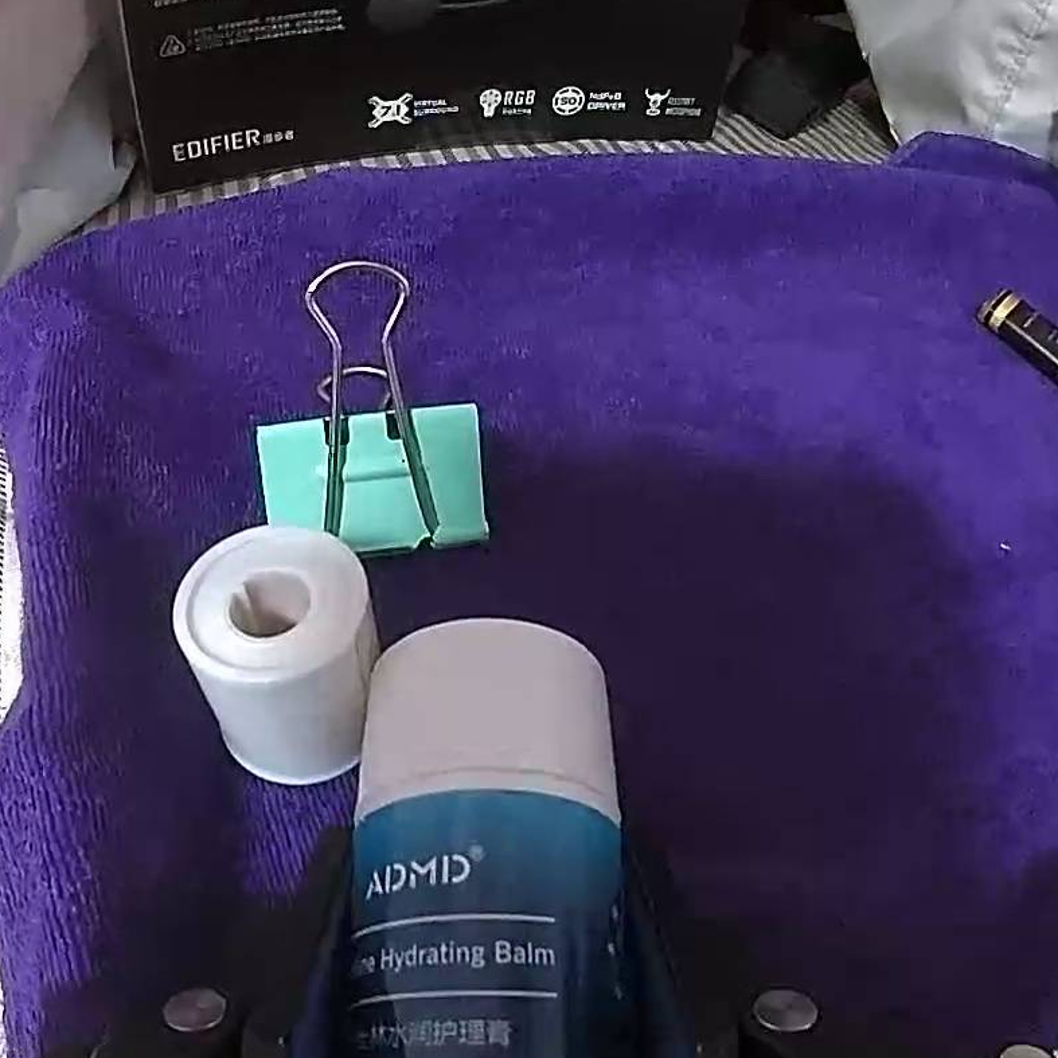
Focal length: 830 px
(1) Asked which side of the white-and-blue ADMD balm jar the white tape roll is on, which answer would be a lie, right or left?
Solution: right
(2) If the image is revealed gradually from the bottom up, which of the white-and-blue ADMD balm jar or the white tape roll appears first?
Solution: the white-and-blue ADMD balm jar
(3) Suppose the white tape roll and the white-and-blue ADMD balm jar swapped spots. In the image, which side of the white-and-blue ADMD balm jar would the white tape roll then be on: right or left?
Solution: right
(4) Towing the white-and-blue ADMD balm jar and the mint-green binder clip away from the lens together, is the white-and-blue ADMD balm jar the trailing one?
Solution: yes
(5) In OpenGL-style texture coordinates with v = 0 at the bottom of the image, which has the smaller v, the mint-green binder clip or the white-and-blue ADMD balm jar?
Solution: the white-and-blue ADMD balm jar
